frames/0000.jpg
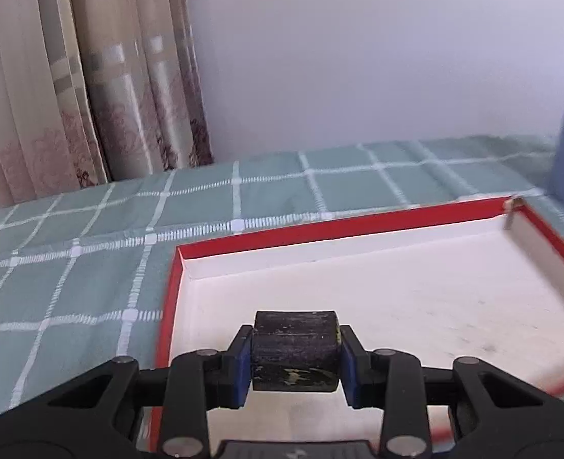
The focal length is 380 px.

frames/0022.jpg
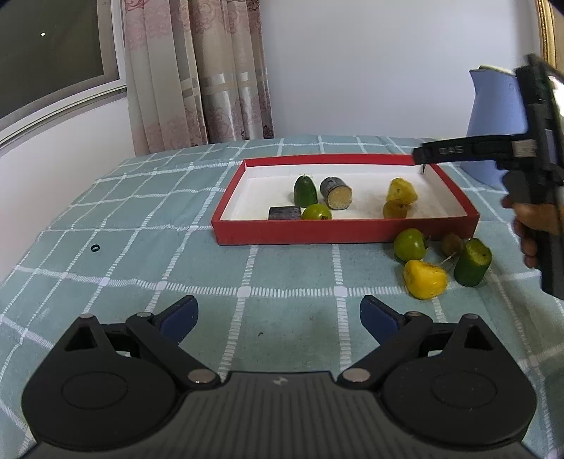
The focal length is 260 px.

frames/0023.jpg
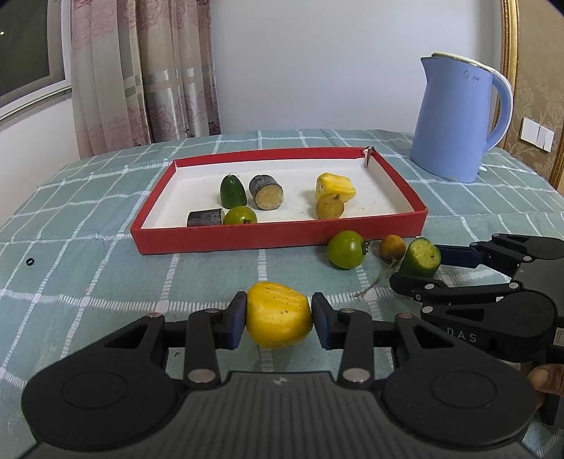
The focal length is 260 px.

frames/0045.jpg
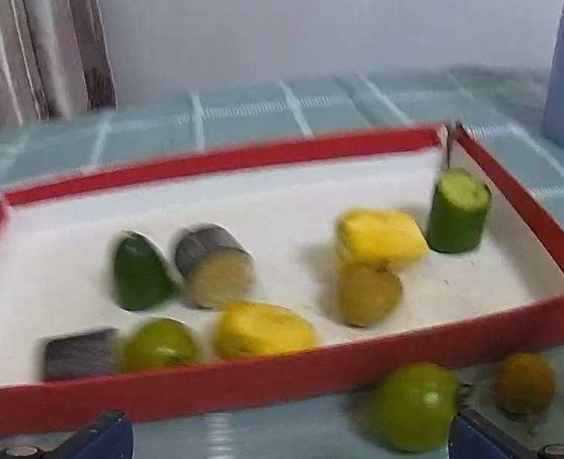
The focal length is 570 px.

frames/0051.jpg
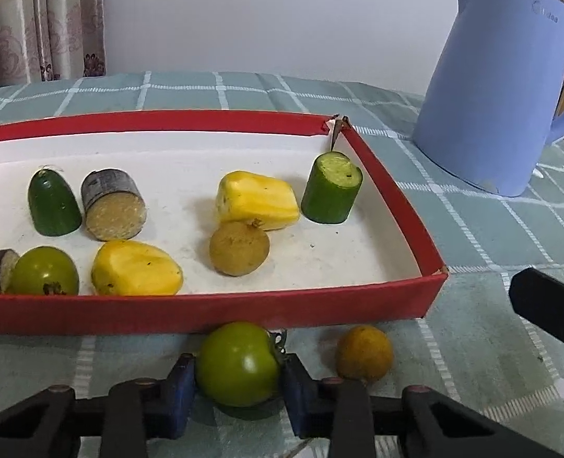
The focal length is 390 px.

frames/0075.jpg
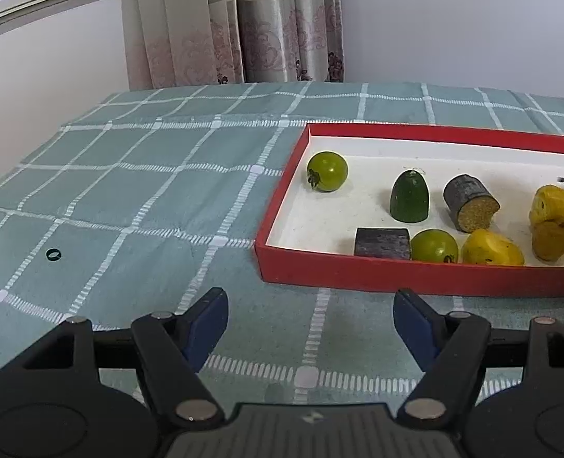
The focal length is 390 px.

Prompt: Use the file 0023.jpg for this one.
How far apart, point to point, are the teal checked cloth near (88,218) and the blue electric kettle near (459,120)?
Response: 620mm

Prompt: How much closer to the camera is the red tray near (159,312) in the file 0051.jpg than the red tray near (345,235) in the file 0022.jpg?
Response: 119mm

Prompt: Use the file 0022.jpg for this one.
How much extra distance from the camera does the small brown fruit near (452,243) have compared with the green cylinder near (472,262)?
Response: 41mm

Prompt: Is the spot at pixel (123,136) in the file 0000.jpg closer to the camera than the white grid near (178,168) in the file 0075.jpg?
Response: nope

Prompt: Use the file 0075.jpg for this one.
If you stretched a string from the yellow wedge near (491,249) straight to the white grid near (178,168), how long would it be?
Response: 317mm

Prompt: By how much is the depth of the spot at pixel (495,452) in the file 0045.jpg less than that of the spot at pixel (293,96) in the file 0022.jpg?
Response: 1084mm

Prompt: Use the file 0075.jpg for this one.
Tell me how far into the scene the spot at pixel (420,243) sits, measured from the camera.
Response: 232mm

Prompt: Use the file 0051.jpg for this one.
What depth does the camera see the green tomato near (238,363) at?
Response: 125mm

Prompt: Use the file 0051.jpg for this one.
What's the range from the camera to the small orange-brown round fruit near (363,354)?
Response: 164mm

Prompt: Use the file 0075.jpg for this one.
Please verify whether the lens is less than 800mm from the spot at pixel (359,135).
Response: yep

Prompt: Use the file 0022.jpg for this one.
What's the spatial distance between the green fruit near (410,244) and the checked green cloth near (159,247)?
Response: 287mm

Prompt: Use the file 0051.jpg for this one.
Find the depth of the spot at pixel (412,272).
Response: 215mm

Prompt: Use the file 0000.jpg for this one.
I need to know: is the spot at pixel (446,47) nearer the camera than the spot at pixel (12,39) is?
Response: nope

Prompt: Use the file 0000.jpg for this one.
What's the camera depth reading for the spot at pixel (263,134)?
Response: 1217mm

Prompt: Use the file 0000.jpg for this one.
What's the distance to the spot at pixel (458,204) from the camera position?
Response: 320mm

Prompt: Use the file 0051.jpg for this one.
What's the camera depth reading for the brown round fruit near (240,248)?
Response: 197mm

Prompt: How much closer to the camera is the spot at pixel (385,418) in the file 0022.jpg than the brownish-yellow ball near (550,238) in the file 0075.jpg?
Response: 188mm

